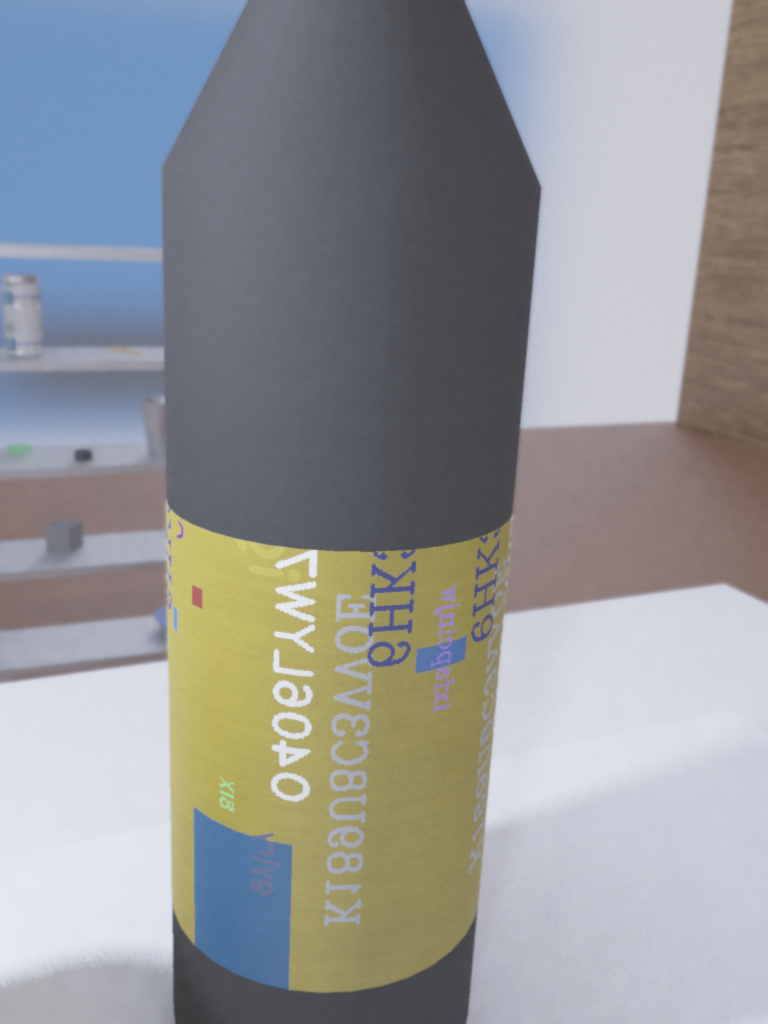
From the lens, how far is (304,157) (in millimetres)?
190

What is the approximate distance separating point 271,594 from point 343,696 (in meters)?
0.028

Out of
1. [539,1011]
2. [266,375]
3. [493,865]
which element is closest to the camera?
[266,375]

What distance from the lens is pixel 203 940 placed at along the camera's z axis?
253 millimetres

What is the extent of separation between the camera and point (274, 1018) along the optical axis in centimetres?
24.7

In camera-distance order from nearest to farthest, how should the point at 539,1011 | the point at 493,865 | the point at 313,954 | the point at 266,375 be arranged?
the point at 266,375 < the point at 313,954 < the point at 539,1011 < the point at 493,865

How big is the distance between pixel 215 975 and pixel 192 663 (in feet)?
0.279

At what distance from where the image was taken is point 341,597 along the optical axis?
0.701ft

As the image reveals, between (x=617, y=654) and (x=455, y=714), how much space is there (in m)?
0.333

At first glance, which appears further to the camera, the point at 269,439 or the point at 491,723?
the point at 491,723

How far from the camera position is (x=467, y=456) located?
8.48 inches

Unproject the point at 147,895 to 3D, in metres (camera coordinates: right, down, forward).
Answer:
(-0.080, 0.130, 0.334)

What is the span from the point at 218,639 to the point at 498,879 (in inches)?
7.11

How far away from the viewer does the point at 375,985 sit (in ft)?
0.804

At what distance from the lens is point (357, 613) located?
0.705ft

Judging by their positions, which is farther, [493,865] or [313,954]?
[493,865]

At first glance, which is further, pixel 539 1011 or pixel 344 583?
pixel 539 1011

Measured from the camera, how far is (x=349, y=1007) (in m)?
0.245

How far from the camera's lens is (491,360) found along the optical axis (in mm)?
214

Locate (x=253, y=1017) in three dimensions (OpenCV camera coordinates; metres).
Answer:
(-0.033, 0.128, 0.249)

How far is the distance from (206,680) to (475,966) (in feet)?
0.485

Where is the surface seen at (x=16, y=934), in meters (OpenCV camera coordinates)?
(-0.117, 0.135, 0.313)
